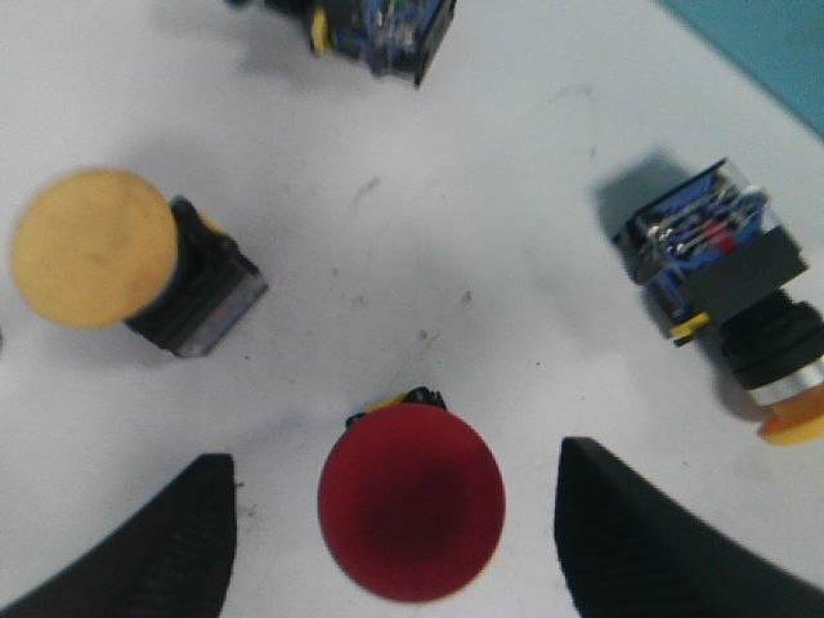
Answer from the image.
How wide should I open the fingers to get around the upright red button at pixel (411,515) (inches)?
I'd estimate 1.5 in.
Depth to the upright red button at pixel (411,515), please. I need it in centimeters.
Approximately 12.8 cm.
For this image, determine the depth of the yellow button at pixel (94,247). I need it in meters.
The camera is 0.141 m from the yellow button at pixel (94,247).
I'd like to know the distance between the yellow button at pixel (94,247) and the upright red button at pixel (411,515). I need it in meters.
My estimate is 0.090 m.
